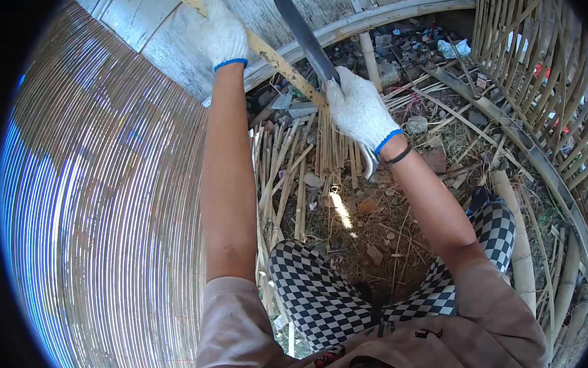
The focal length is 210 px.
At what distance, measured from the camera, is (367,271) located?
689 mm

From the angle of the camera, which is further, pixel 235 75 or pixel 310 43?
pixel 310 43

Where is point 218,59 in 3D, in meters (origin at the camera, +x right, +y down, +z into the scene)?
(-0.109, -0.171, 0.232)

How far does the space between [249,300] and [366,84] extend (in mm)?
328

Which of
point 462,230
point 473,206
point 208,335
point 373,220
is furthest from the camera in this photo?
point 373,220

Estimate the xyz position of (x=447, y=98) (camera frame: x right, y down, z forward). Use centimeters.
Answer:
(81.9, -48.1, 80.9)

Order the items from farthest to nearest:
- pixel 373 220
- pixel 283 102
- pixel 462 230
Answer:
pixel 283 102 → pixel 373 220 → pixel 462 230

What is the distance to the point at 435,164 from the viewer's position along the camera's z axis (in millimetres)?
665

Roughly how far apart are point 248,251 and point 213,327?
121 millimetres

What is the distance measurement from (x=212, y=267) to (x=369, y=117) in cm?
29.5

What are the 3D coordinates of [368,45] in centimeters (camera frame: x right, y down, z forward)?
(35.4, -71.1, 81.5)

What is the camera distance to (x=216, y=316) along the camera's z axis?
0.636 feet

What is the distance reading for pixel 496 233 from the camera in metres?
0.232

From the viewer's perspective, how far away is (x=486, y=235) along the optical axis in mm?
252

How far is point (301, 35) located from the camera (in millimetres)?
276

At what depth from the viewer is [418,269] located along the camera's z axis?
0.591 meters

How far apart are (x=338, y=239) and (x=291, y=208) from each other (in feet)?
0.990

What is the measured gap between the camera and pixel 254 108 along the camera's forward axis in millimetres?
1699

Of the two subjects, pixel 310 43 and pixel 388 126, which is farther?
pixel 310 43

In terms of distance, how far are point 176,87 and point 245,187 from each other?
821 millimetres

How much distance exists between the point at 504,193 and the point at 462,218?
0.527m

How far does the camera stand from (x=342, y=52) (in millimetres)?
1627

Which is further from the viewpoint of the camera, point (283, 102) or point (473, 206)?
point (283, 102)
